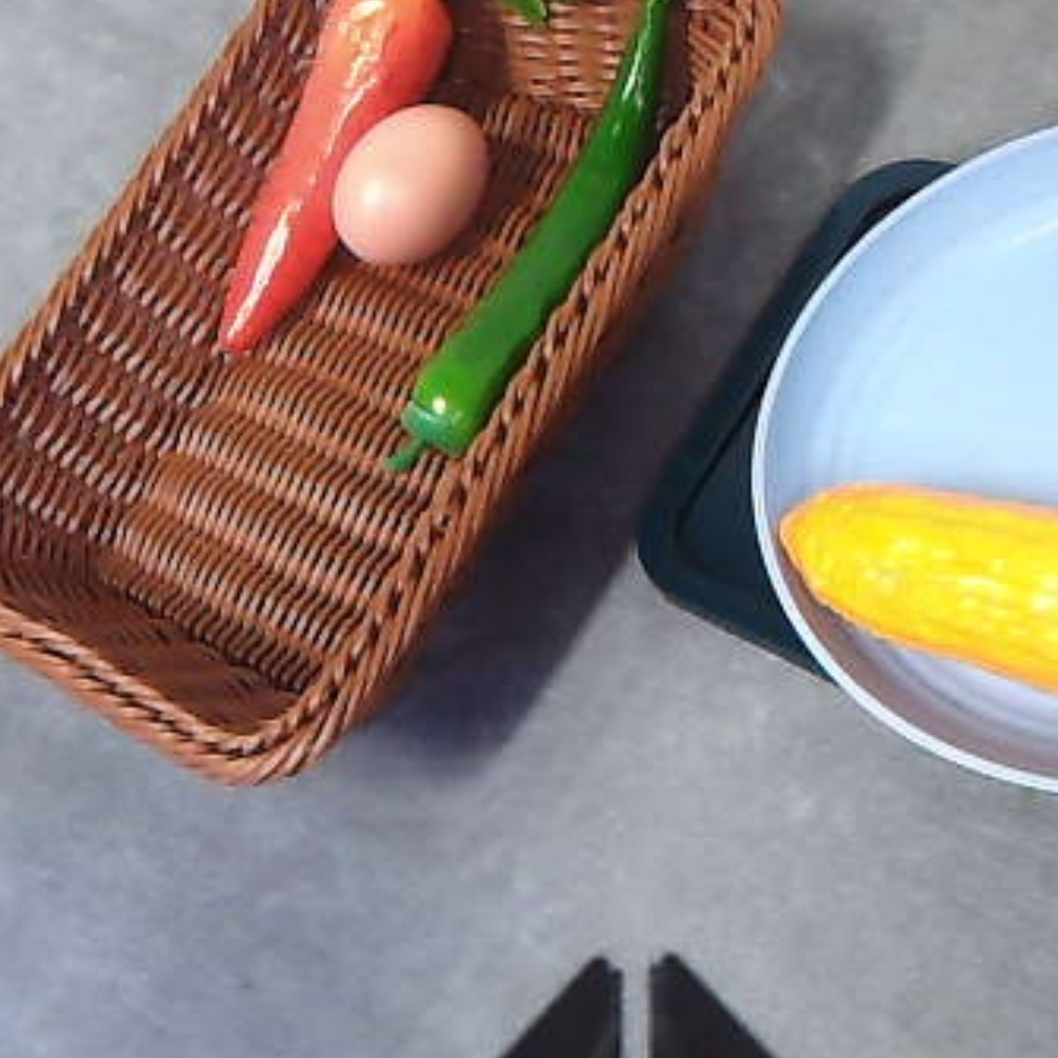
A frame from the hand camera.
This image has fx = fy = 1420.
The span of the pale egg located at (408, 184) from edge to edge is 4.2 cm.
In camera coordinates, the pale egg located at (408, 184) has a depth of 46.1 cm.
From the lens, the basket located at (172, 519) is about 48.7 cm away.
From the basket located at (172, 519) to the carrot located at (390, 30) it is 17.8 cm.
